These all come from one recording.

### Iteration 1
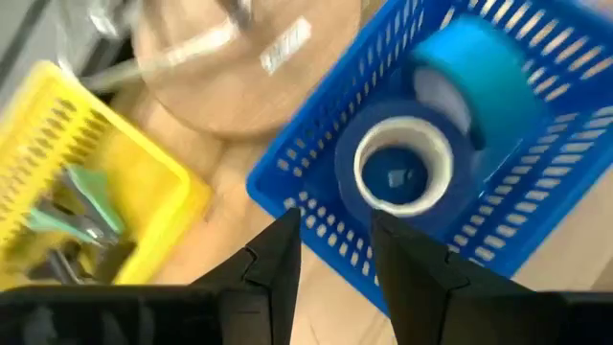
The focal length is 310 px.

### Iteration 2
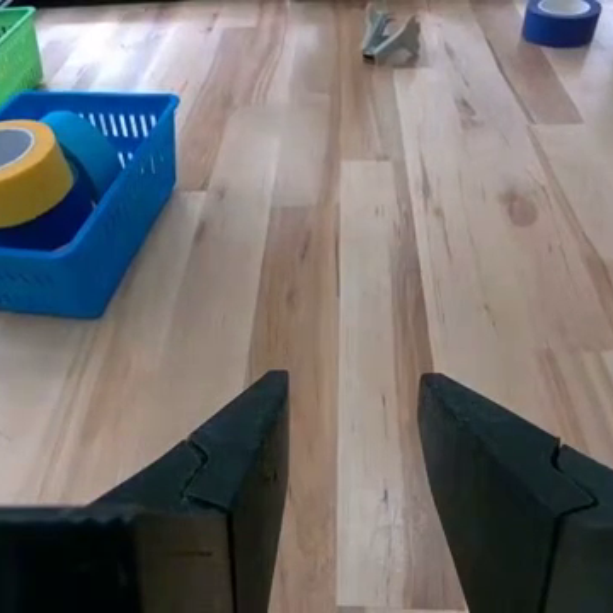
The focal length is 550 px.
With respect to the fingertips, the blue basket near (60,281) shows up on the left side of the frame.
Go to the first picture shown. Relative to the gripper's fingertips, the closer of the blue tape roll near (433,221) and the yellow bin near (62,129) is the blue tape roll.
